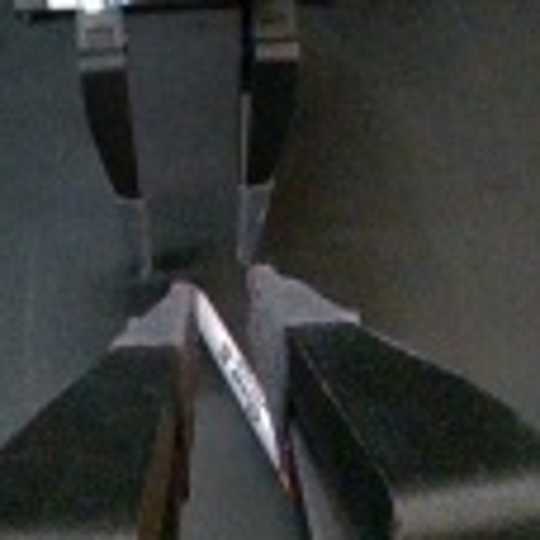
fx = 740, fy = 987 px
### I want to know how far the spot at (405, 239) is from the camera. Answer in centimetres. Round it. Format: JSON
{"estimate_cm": 41}

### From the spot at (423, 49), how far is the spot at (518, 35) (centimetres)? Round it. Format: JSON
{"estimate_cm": 7}

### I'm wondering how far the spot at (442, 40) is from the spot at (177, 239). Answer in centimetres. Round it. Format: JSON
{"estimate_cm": 22}

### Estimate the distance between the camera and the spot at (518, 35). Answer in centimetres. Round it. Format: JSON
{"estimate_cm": 51}

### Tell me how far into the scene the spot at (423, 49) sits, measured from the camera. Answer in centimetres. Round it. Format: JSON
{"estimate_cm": 49}

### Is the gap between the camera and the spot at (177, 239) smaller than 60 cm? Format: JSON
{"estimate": true}

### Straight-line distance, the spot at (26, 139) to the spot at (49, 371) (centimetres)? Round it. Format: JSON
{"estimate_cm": 13}

